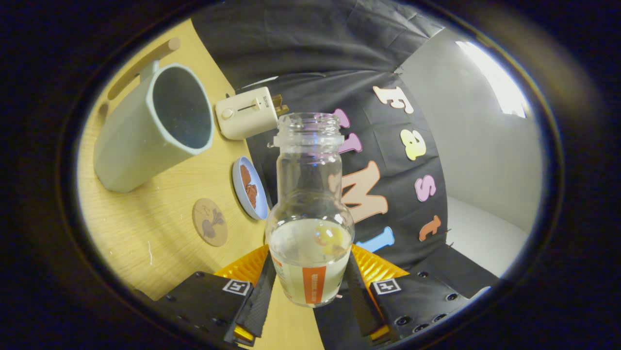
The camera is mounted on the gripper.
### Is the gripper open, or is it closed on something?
It is closed on a clear bottle.

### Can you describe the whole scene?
A wide, round fisheye view shows a gripper in front of a light wooden table with several kitchen-style items on it. Black fabric decorated with colourful letters hangs beside the table, and a pale wall with a bright light is on the right.

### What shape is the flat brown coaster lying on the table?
It is round.

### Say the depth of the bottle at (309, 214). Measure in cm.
About 9.0cm

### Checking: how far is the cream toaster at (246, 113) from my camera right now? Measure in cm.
About 34.2cm

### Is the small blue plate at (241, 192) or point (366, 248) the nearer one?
The small blue plate at (241, 192)

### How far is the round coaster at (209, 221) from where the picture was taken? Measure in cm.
About 19.5cm

